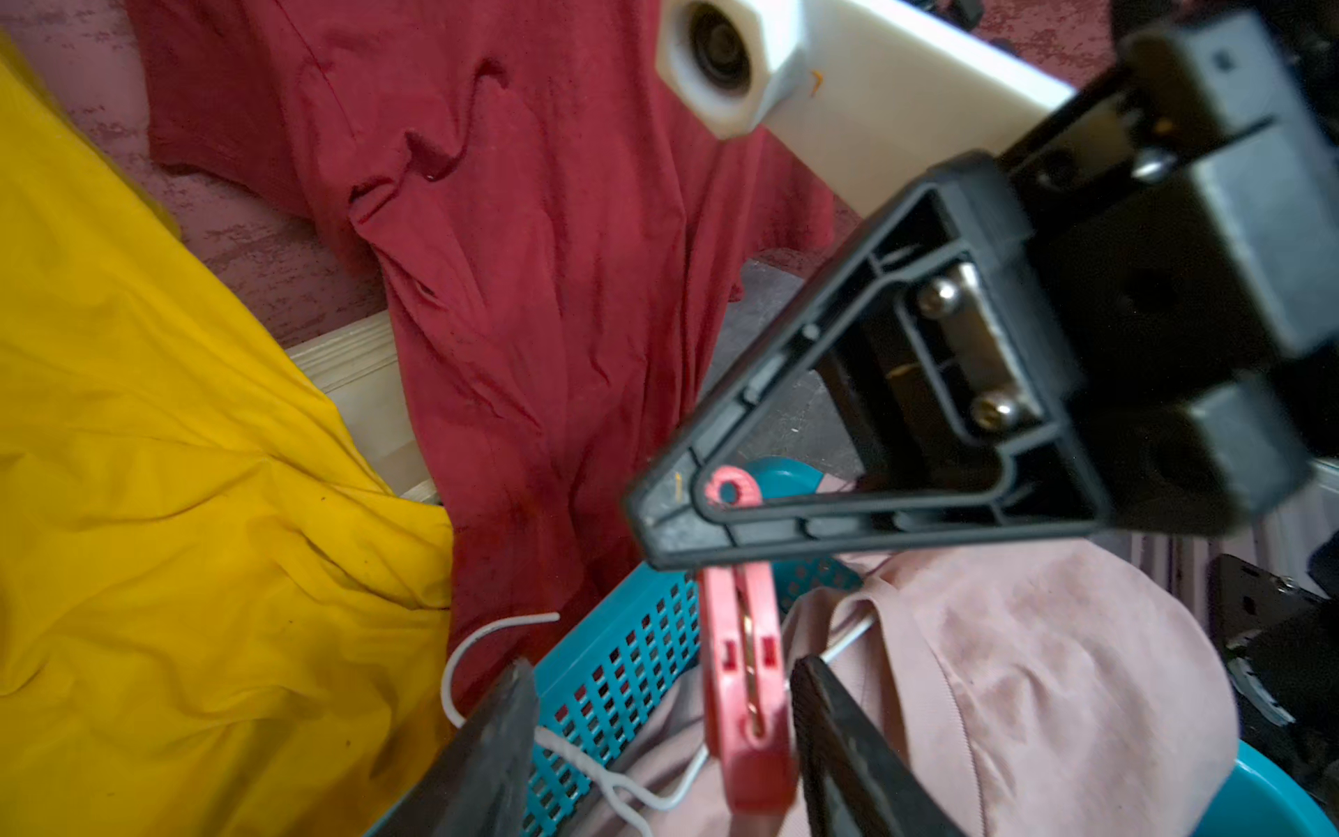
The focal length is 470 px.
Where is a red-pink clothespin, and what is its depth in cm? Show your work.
Pixel: (736, 594)
Opposite edges: (705, 695), (784, 685)
Span in the image = √((784 − 705)² + (695 − 685)²) = 80 px
Actual span ≈ 1.4 cm
Depth = focal length × actual span / span in the image = 470 × 1.4 / 80 = 8.2 cm
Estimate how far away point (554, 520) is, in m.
0.297
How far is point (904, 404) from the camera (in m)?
0.090
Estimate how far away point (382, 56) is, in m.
0.306
